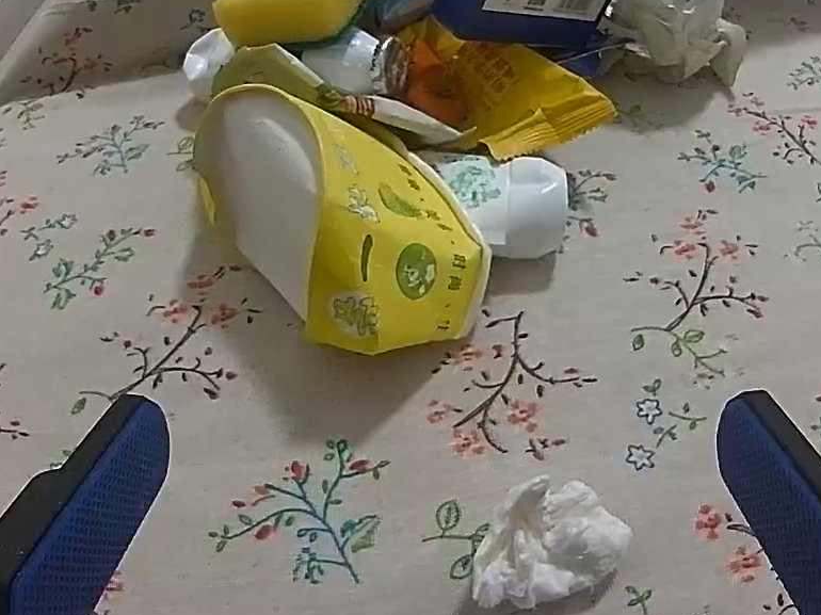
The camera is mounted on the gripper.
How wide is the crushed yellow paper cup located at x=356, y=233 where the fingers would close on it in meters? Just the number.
0.067

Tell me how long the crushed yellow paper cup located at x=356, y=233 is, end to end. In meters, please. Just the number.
0.107

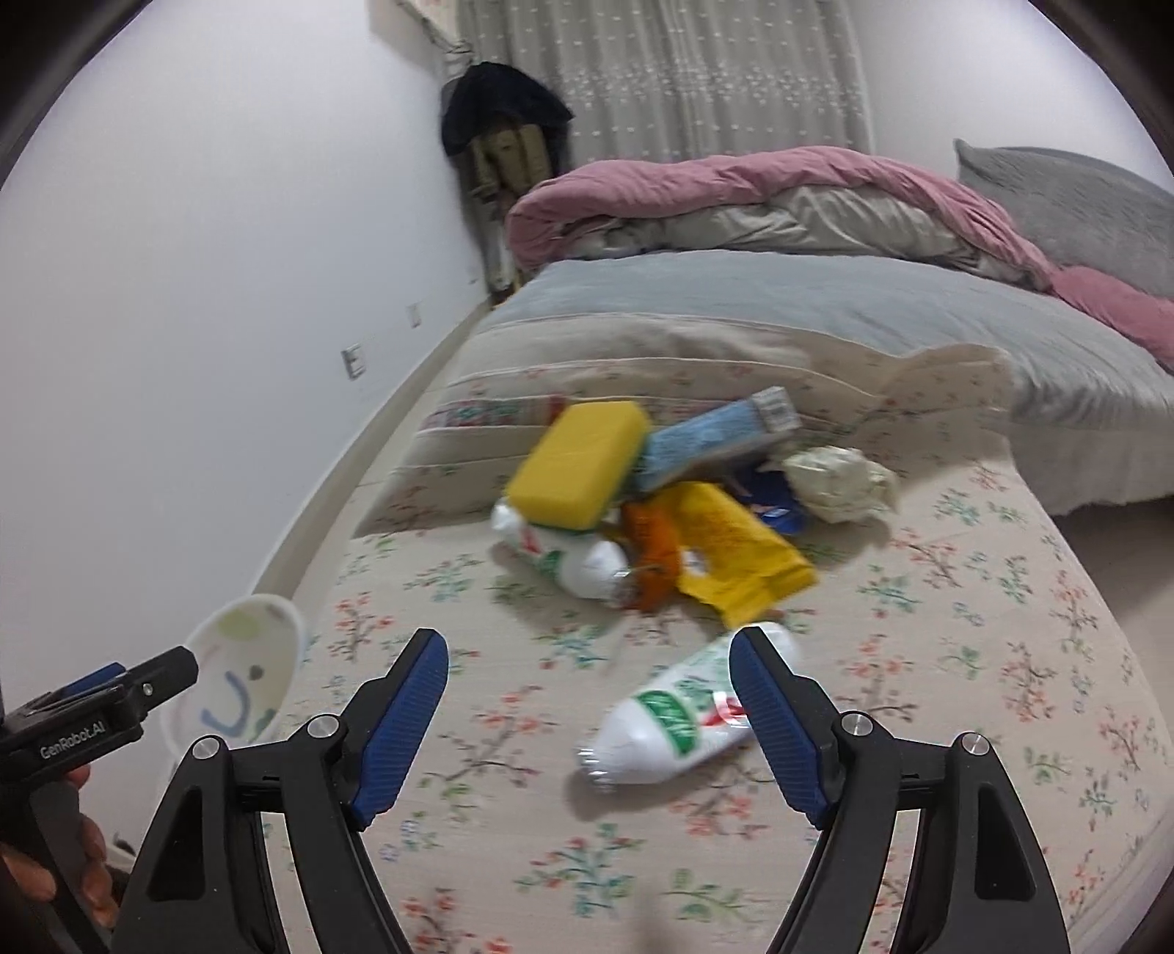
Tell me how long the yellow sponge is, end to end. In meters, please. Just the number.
0.093

